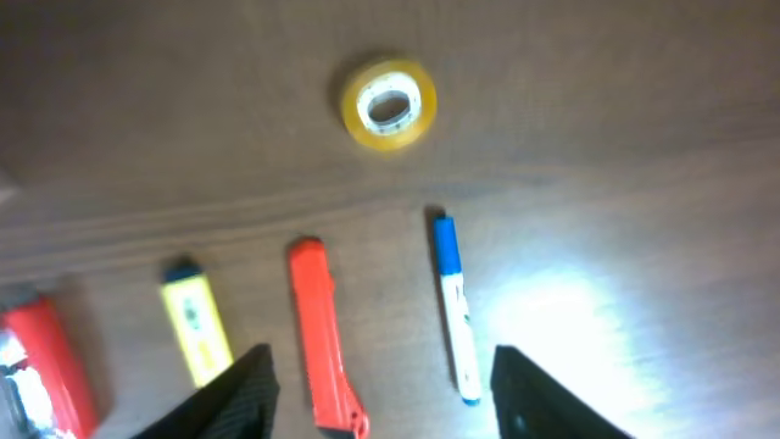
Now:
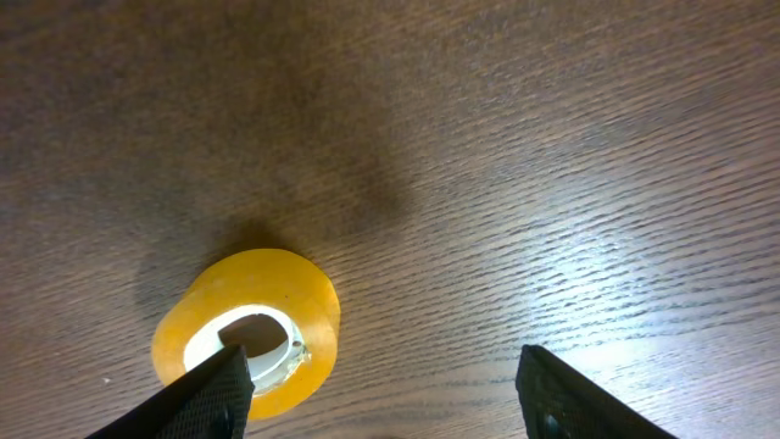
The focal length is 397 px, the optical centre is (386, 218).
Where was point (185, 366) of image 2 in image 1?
[359, 107]
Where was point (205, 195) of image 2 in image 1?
[380, 33]
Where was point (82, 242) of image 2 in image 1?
[311, 46]
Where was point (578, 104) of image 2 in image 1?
[558, 24]
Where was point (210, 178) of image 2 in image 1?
[385, 25]
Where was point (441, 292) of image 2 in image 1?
[484, 111]
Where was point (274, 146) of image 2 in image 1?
[420, 16]
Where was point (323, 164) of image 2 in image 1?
[440, 29]
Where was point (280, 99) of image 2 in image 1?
out of view
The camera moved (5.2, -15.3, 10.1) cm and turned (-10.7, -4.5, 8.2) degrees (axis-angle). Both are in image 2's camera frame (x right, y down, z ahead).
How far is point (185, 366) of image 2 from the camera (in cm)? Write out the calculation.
Match in image 1: (359, 107)
Lens distortion: small
Corrected for the turn = (359, 107) rotated by (10.7, 4.5, -8.2) degrees = (367, 26)
Disparity in y = 26 - 366 = -340 px
Pixels from centre = 26 - 218 = -192 px
Depth = (focal length * move down - pixels from centre * move ahead) / disparity = (397 * (-15.3) - (-192) * 10.1) / (-340) = (-6074.1 - (-1939.2)) / (-340) = -4134.9 / (-340) = 12.2 cm
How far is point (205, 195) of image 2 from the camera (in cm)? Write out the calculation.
Match in image 1: (380, 33)
Lens distortion: small
Corrected for the turn = (380, 33) rotated by (10.7, 4.5, -8.2) degrees = (377, -66)
Disparity in y = -66 - 195 = -261 px
Pixels from centre = -66 - 218 = -284 px
Depth = (focal length * move down - pixels from centre * move ahead) / disparity = (397 * (-15.3) - (-284) * 10.1) / (-261) = (-6074.1 - (-2868.4)) / (-261) = -3205.7 / (-261) = 12.3 cm
